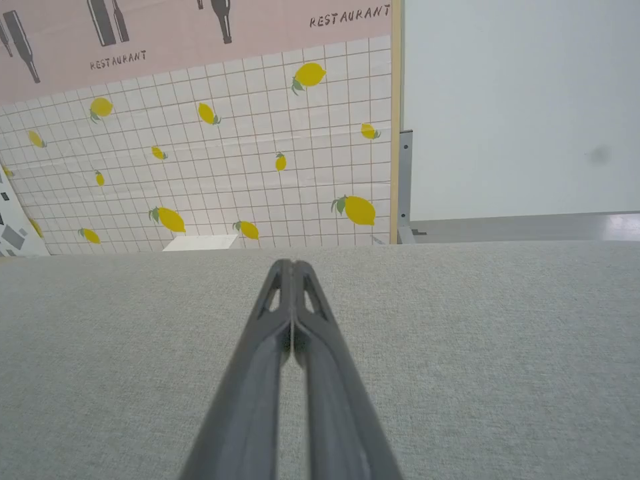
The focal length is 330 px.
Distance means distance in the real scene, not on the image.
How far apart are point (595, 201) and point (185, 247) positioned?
121.2 centimetres

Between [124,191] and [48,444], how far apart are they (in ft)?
3.054

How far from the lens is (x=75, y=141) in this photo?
2.971ft

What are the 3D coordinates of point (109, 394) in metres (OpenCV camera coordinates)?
(-0.162, 0.120, 0.235)

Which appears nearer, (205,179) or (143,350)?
(143,350)

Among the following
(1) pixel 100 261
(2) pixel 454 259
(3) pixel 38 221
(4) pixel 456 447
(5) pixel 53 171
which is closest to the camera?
(4) pixel 456 447

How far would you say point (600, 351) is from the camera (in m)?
0.251

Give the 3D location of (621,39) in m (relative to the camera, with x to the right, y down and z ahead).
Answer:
(0.730, -0.487, 0.837)

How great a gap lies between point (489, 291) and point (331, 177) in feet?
2.040

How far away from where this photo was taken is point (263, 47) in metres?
0.761

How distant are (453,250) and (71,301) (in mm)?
457

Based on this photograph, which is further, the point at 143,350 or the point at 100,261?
the point at 100,261

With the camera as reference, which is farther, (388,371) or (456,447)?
(388,371)

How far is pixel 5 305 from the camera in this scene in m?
0.364

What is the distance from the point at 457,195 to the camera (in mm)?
1062

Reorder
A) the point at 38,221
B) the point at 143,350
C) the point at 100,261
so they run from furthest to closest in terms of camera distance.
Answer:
the point at 38,221 > the point at 100,261 > the point at 143,350

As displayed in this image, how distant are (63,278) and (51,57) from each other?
30.36 inches

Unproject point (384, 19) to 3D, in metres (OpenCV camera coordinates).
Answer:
(0.139, -0.478, 0.720)

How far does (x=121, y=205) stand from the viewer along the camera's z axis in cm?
99.8

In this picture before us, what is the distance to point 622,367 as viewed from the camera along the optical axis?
23.7 centimetres

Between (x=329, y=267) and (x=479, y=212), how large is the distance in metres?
0.856

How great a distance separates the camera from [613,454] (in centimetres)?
18.7

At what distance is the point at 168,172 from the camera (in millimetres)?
928
